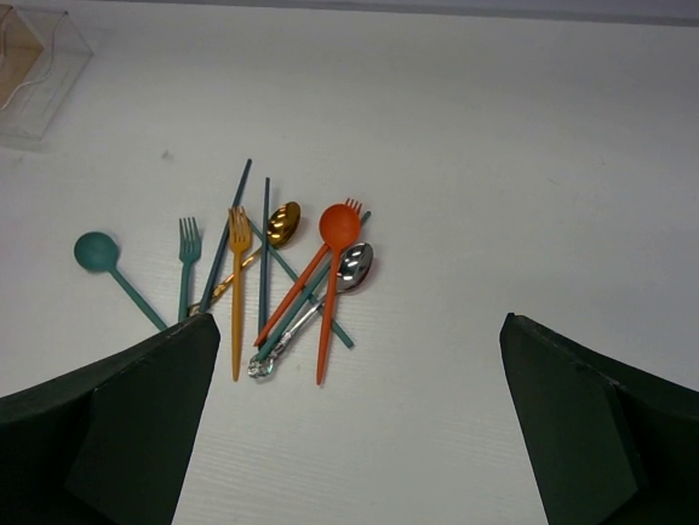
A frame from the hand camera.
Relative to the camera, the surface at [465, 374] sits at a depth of 42.6cm.
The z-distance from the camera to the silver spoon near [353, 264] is 45.3cm.
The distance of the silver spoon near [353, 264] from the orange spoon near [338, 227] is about 4.8cm.
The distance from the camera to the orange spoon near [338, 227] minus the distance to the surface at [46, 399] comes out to 39.8cm.
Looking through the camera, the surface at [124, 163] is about 56.6cm away.
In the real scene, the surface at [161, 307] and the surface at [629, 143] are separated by 52.0cm, point to point.
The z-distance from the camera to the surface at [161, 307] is 48.4cm.
